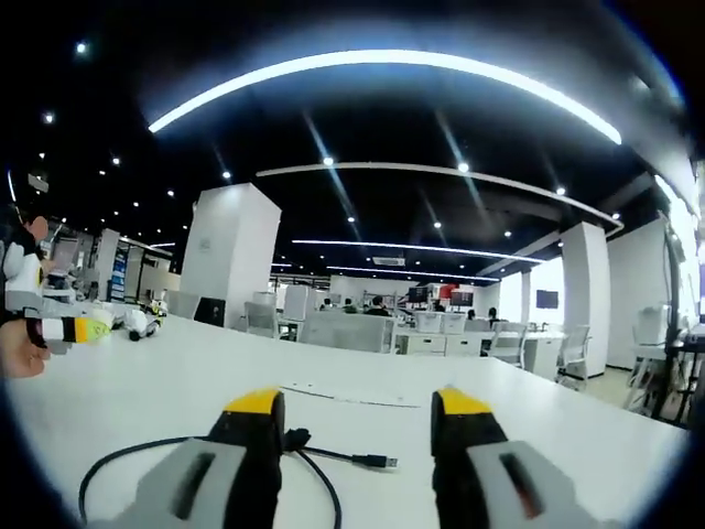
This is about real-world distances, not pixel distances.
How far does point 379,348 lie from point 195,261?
300.8 centimetres

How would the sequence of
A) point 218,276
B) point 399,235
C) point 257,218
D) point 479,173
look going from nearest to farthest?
point 479,173 → point 218,276 → point 257,218 → point 399,235

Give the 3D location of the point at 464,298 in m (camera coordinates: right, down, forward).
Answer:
(2.512, 0.373, 4.967)

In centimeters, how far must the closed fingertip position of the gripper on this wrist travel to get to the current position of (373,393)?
40.1

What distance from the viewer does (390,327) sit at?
227.8 cm

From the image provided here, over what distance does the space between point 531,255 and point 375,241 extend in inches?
155.32

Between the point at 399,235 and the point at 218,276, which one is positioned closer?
the point at 218,276

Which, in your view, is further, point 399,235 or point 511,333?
point 399,235

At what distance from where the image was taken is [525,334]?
79.62 inches

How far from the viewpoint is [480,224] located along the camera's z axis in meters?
4.031

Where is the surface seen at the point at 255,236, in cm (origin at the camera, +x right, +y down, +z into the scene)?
(-147.2, -66.9, 314.8)

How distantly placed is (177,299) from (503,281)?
20.115 feet

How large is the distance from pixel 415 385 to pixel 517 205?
3765mm

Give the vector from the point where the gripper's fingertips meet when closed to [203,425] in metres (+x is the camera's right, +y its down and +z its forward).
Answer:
(-0.221, 0.143, 0.096)

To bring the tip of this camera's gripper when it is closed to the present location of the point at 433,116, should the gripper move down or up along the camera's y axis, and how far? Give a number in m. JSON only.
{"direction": "up", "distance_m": 1.839}

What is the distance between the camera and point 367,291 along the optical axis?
5.533 m

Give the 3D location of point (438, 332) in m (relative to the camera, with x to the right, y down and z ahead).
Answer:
(0.947, 0.571, 2.487)

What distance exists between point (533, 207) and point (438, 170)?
1973 mm

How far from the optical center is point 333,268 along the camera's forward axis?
5.259 m

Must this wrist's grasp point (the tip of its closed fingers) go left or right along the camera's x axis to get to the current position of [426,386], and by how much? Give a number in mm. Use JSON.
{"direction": "right", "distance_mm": 176}

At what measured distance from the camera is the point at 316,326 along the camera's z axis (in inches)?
48.16

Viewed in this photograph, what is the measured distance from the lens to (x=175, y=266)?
9.314 feet

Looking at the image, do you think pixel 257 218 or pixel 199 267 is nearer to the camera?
pixel 199 267

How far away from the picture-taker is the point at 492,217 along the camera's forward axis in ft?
12.095

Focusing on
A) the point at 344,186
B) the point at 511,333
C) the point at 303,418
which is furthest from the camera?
the point at 344,186

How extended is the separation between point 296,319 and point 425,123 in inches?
105.29

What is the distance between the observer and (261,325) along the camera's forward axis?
2545 mm
